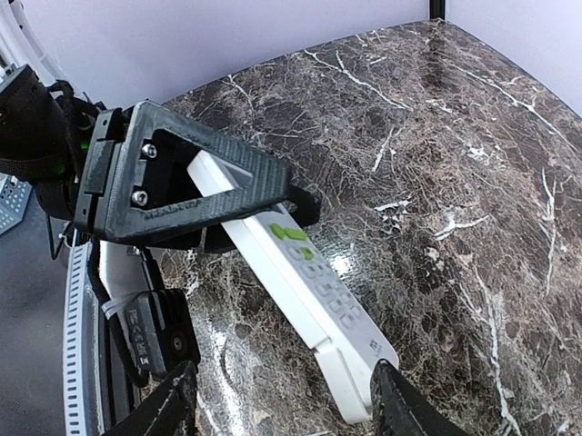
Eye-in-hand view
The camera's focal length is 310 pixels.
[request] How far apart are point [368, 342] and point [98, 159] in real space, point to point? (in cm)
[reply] 14.8
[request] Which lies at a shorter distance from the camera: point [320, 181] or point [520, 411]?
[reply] point [520, 411]
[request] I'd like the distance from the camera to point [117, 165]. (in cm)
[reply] 12.7
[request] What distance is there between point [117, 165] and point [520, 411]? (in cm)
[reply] 34.2
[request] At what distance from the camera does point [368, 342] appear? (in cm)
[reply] 11.9
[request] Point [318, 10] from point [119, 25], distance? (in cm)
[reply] 40.2
